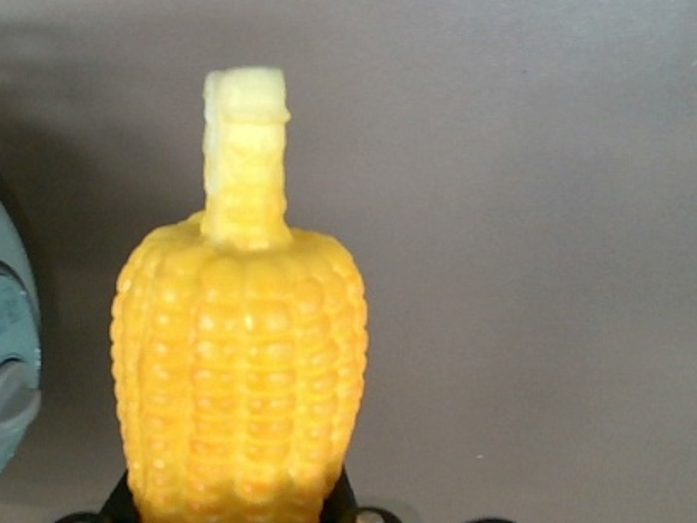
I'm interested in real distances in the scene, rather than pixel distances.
### Length of the straight line joining the point at (586, 446) and the point at (81, 60)?
13.6in.

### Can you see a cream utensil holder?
No.

